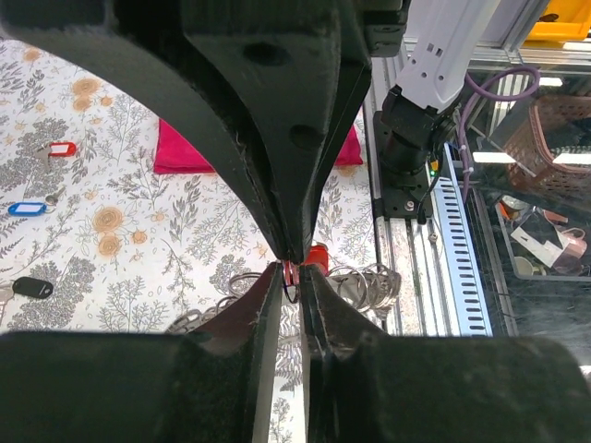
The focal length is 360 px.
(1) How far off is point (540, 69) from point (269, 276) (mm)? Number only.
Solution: 804
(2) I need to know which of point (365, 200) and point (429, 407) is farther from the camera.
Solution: point (365, 200)
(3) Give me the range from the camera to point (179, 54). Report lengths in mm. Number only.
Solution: 61
